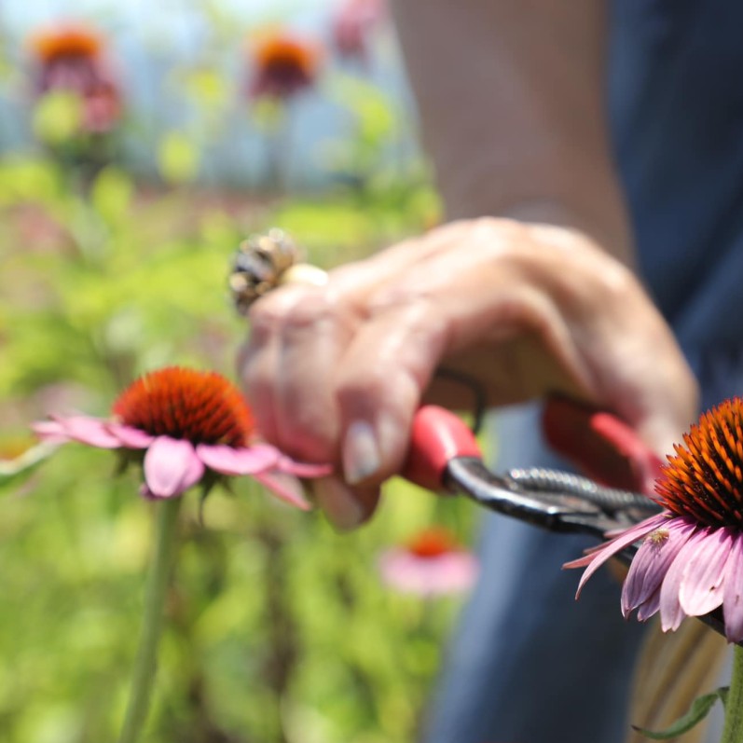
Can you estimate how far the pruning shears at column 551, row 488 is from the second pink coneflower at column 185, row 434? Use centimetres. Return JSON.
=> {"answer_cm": 9.0}
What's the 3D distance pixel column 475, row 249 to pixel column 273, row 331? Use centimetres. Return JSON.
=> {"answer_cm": 6.6}
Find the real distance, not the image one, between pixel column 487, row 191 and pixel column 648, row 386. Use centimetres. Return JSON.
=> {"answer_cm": 10.9}
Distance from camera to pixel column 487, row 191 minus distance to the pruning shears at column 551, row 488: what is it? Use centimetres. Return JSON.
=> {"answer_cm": 14.5}
